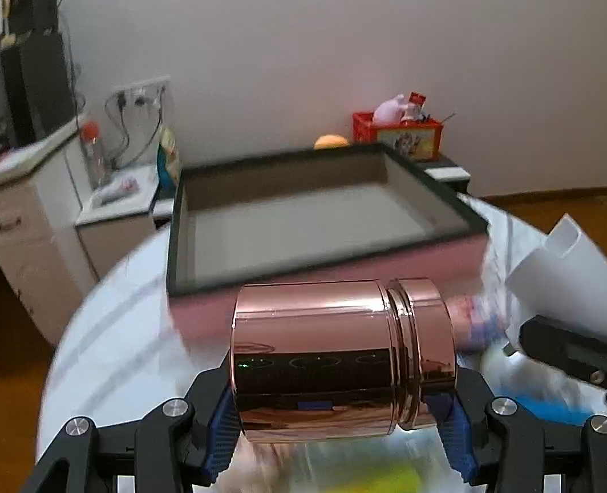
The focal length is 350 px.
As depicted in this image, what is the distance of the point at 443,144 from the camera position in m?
1.549

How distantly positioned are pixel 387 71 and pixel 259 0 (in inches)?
23.60

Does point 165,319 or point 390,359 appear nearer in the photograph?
point 390,359

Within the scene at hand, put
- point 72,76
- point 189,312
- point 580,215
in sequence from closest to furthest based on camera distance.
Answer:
point 189,312 → point 72,76 → point 580,215

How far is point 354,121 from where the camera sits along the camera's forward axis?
1385 millimetres

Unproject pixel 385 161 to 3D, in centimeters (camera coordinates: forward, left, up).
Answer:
(46.1, -11.0, 11.6)

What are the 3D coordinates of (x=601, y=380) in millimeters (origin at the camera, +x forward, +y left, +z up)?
(81, -100, -46)

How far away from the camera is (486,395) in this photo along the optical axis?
0.249ft

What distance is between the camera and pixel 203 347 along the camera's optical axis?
260 millimetres

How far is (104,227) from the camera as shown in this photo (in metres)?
1.049

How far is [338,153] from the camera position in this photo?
0.454 m

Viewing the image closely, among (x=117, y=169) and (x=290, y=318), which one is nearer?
(x=290, y=318)

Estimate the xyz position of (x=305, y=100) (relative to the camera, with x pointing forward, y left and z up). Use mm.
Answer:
(1333, 0, 586)

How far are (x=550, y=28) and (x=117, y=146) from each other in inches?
85.69

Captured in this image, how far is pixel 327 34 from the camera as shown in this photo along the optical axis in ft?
3.911

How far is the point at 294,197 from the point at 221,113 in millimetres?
1020

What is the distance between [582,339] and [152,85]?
1436mm

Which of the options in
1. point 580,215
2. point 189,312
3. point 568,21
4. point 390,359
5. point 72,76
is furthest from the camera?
point 580,215

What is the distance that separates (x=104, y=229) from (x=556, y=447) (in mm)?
1240

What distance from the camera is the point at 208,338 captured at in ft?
0.866

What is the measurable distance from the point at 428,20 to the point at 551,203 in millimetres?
1436

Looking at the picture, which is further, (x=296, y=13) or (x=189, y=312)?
(x=296, y=13)

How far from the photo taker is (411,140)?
1275 millimetres
